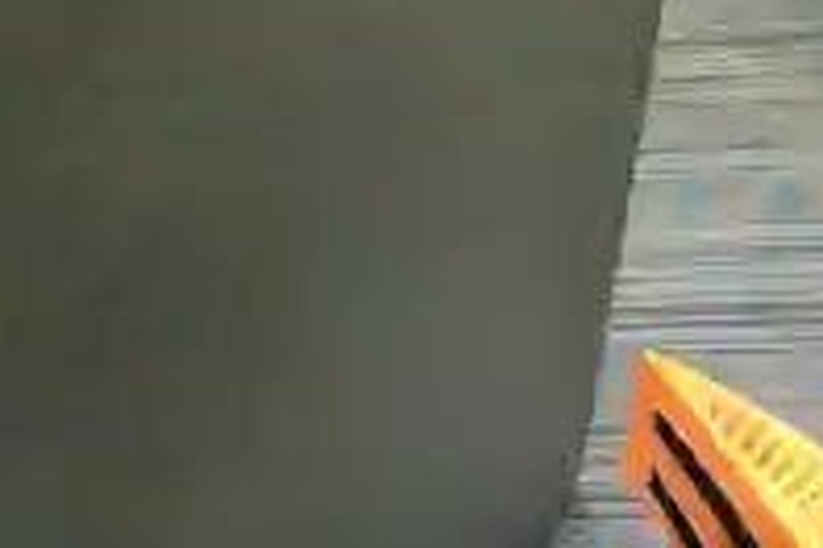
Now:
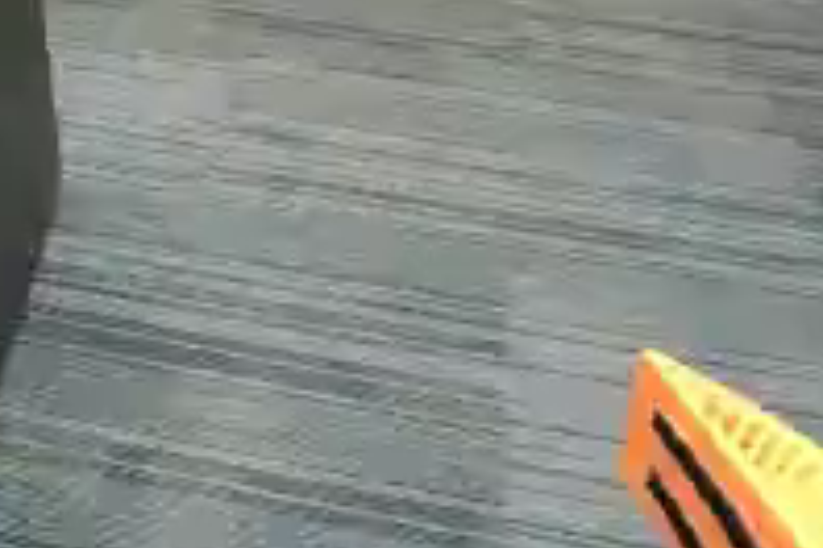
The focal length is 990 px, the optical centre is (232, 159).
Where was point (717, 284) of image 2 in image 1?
out of view
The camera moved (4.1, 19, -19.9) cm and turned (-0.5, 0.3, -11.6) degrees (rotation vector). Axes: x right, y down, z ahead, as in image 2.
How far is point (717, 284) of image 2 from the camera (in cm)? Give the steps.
In image 1: out of view, so can't triangulate
Depth by eye ≈ 135.3 cm
